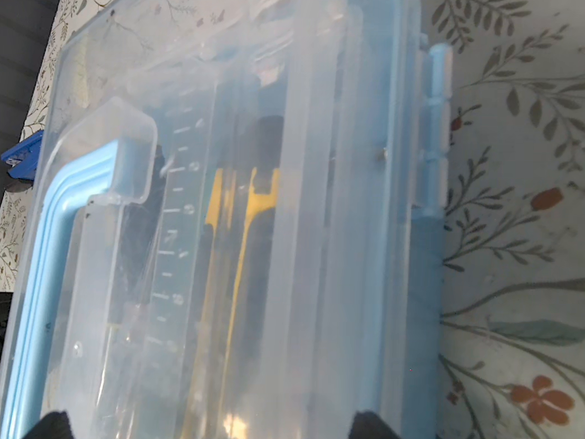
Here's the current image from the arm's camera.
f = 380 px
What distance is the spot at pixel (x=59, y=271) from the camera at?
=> 6.9 inches
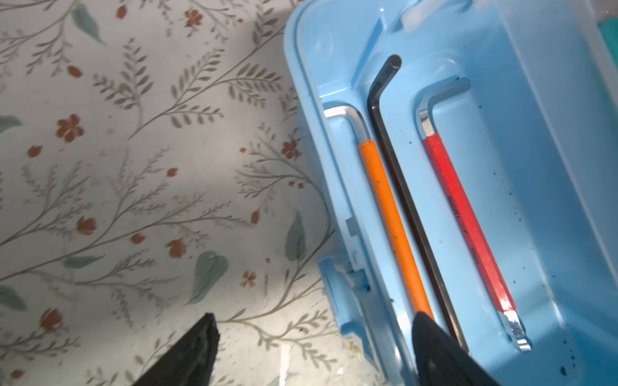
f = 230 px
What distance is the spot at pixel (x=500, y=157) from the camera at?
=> 6.8 inches
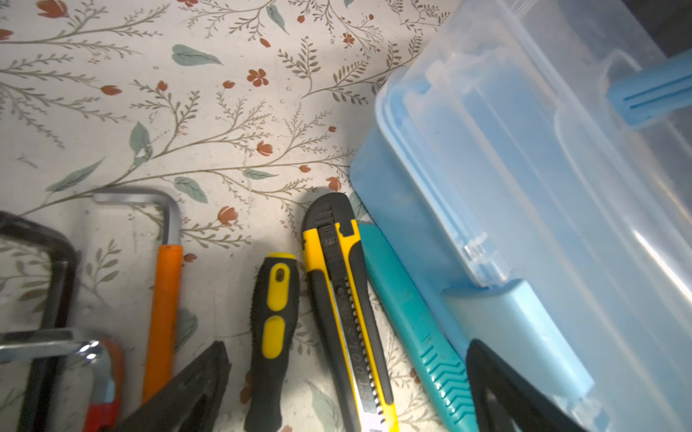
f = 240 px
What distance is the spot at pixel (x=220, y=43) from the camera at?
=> 7.5 inches
